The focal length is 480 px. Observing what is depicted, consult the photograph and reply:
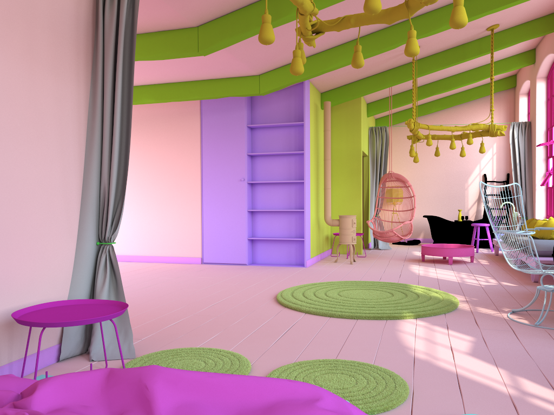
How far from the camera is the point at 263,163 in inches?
321

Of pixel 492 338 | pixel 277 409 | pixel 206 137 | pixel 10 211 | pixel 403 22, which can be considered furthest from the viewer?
pixel 206 137

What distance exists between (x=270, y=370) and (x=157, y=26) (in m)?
3.85

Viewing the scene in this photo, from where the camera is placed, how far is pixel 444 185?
1225 cm

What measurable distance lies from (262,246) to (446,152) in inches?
254

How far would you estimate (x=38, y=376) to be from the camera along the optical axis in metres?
2.89

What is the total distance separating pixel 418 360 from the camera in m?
3.15

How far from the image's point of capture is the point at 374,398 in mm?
2464

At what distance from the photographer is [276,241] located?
26.6 ft

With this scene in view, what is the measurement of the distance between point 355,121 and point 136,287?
5.66 m

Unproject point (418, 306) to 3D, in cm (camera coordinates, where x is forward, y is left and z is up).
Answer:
(456, -135, -89)

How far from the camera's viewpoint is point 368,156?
433 inches

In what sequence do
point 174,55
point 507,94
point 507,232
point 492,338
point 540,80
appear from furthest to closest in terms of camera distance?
point 507,94, point 540,80, point 174,55, point 507,232, point 492,338

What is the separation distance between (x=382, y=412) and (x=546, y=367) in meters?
1.33

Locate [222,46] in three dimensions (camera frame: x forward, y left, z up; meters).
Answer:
(5.13, 0.59, 1.78)

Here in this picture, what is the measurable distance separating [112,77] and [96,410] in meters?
2.55

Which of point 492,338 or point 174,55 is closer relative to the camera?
point 492,338

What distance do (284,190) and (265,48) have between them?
2573mm

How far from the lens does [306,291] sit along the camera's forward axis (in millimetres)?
5333

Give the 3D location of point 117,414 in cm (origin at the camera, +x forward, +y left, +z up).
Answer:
(151, 50, -64)

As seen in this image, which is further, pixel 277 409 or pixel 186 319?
pixel 186 319

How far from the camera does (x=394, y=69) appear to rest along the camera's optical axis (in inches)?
333

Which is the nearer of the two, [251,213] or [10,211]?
[10,211]
